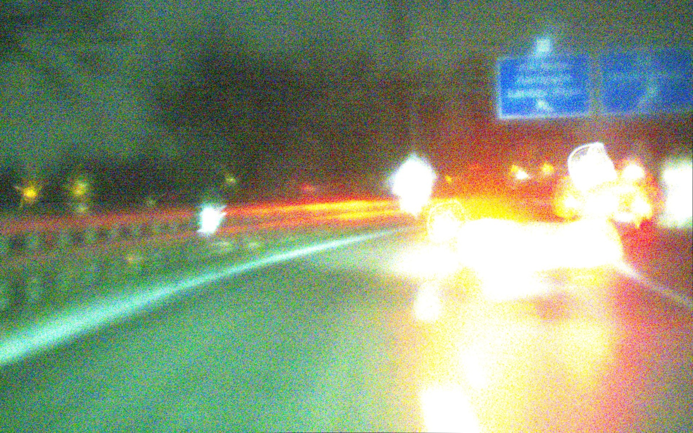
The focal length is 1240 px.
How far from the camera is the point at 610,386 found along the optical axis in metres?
10.0

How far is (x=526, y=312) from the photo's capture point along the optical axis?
14.7m

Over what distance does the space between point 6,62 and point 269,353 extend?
569 inches

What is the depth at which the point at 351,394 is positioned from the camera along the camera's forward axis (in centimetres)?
936

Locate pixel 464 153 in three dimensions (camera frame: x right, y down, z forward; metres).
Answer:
(5.98, -2.90, 61.50)

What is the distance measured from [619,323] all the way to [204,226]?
43.9 feet

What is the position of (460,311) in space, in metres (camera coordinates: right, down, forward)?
(1.48, 1.26, 15.69)

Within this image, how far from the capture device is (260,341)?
12.3m

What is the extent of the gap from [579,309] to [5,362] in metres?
6.90

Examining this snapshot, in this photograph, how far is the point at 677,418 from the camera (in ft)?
28.2

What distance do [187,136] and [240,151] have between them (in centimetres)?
900

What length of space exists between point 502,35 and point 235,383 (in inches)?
2067

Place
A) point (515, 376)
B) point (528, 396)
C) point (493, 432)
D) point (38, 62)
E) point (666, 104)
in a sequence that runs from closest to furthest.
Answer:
point (493, 432) < point (528, 396) < point (515, 376) < point (38, 62) < point (666, 104)

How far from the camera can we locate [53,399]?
891 centimetres

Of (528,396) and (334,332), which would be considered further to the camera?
(334,332)

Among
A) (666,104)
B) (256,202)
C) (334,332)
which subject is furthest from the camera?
(666,104)

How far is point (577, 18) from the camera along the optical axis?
5989cm

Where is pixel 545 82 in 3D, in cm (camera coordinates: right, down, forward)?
(982, -632, 6046)

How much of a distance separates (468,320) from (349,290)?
12.6ft

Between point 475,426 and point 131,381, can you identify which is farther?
point 131,381

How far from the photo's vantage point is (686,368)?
11.1 m

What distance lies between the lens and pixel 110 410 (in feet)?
28.1
